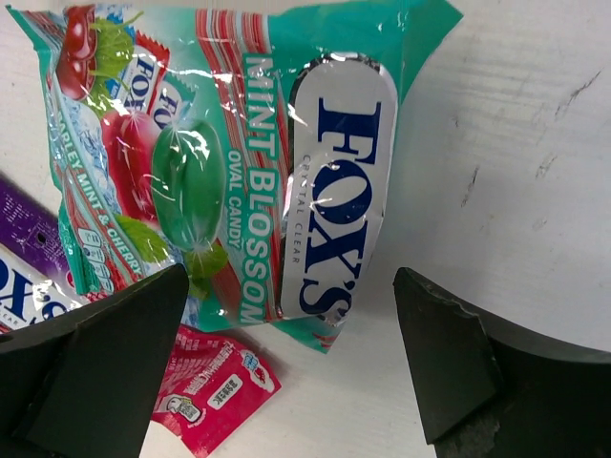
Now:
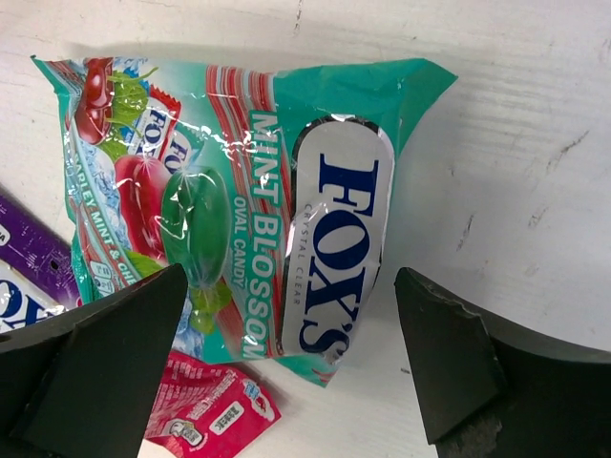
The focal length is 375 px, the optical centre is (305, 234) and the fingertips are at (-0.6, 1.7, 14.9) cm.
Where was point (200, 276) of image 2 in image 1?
[194, 238]
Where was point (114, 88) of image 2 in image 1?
[97, 37]
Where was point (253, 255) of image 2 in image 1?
[249, 213]
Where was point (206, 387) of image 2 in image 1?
[203, 359]
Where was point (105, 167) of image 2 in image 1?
[90, 124]
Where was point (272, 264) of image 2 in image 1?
[270, 222]
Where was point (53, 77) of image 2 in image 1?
[32, 31]
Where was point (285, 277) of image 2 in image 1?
[284, 235]
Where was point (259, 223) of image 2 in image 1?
[255, 179]
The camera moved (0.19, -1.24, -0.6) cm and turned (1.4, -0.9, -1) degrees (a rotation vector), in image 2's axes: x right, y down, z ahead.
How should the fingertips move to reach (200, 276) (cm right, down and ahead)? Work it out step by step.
Match in image 1: (194, 238)
Lens distortion: small
Without the rotation = (194, 238) rotated by (-1.4, 0.9, 1) degrees = (200, 245)
Shift in y = 245 - 276 = -31 px
Pixels from centre = 245 - 234 = 11 px
Depth = (focal length * move down - pixels from centre * move ahead) / shift = (375 * (-1.24) - 11 * (-0.6)) / (-31) = (-465 - (-6.6)) / (-31) = -458.4 / (-31) = 14.8 cm
Right of the camera = (x - centre x) * depth / focal length = (200 - 305) * 14.8 / 375 = -4.1 cm
Down from the camera = (y - centre y) * depth / focal length = (276 - 234) * 14.8 / 375 = 1.7 cm
Offset = (right, down, depth) - fingertips = (-4.1, 1.7, 14.8) - (-0.6, 1.7, 14.9) = (-3.5, 0.0, -0.1) cm
Between the fingers? maybe
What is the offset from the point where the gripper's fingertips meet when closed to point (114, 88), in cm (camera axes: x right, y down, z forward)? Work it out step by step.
Match in image 1: (97, 37)
Lens distortion: small
Without the rotation = (97, 37) rotated by (-1.4, 0.9, 1) degrees = (110, 47)
Shift in y = 47 - 88 = -41 px
Pixels from centre = 47 - 234 = -187 px
Depth = (focal length * move down - pixels from centre * move ahead) / shift = (375 * (-1.24) - (-187) * (-0.6)) / (-41) = (-465 - 112.2) / (-41) = -577.2 / (-41) = 14.1 cm
Right of the camera ≈ -7.3 cm
Down from the camera ≈ -5.6 cm
Offset = (right, down, depth) - fingertips = (-7.3, -5.6, 14.1) - (-0.6, 1.7, 14.9) = (-6.7, -7.3, -0.8) cm
Between the fingers? no
